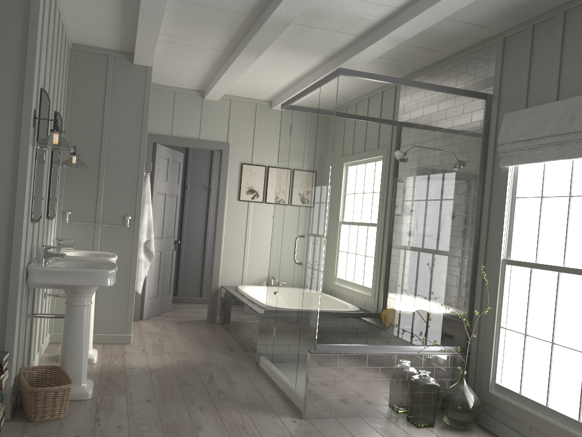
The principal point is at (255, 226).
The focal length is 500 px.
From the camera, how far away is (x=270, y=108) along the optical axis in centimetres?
624

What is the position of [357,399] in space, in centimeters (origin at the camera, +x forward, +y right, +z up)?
(344, 69, -119)

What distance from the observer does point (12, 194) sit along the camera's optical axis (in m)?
2.95

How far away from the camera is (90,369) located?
402 centimetres

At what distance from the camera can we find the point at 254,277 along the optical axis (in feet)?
20.5

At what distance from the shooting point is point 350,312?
346cm

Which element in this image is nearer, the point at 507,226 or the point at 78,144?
the point at 507,226

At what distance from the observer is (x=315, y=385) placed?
3.35m

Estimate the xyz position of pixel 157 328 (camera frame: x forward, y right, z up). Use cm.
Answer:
(561, -110, -114)

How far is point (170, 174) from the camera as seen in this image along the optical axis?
635 centimetres

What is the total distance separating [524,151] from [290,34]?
6.32 ft

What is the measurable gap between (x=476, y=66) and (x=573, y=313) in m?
1.97

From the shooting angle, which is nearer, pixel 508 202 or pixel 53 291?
pixel 508 202

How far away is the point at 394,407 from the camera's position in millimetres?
3522

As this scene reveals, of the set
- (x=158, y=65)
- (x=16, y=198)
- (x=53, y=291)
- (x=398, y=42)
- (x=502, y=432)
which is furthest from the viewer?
(x=158, y=65)

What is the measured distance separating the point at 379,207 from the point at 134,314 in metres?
3.49

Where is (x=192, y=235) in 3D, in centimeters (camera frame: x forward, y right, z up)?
(735, -93, -13)

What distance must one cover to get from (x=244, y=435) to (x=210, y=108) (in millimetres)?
4052

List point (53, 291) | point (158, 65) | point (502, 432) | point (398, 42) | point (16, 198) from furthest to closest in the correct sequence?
1. point (158, 65)
2. point (53, 291)
3. point (398, 42)
4. point (502, 432)
5. point (16, 198)

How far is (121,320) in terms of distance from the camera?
15.9ft

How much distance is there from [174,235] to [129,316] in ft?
6.32

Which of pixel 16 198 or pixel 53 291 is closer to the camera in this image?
pixel 16 198

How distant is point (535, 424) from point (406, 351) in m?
0.86
